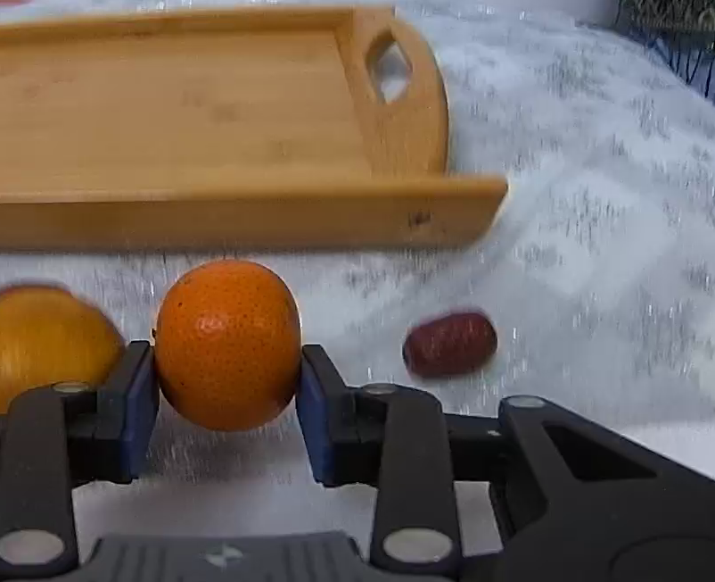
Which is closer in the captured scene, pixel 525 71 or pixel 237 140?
pixel 237 140

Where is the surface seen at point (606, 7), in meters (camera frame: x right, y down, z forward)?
(0.328, -0.337, 0.741)

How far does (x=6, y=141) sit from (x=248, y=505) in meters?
0.228

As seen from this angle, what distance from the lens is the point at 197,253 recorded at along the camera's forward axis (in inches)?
9.20

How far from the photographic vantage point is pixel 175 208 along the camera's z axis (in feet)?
0.717

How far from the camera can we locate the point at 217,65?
1.202ft

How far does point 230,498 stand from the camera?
15.2 cm

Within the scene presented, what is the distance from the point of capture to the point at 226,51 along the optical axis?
386mm

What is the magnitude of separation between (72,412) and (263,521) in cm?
6.6

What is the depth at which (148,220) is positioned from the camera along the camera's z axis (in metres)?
0.221

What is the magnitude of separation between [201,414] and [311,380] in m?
0.023

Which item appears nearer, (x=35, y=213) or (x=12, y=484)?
(x=12, y=484)

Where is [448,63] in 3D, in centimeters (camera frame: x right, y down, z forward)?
(6.2, -14.3, 40.9)

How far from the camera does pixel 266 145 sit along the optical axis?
28.5 centimetres

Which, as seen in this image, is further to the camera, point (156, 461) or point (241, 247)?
point (241, 247)

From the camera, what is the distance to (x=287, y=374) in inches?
4.98

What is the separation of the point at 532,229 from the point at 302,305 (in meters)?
0.100

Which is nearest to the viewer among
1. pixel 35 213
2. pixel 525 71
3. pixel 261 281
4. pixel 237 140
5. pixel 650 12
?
pixel 261 281

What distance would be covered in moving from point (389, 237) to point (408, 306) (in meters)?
0.028

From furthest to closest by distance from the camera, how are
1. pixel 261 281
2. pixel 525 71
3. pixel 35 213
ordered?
pixel 525 71
pixel 35 213
pixel 261 281

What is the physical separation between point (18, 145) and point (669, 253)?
0.972ft

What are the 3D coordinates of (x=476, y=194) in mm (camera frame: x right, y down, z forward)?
(42, -32, 227)

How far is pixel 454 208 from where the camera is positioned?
229mm
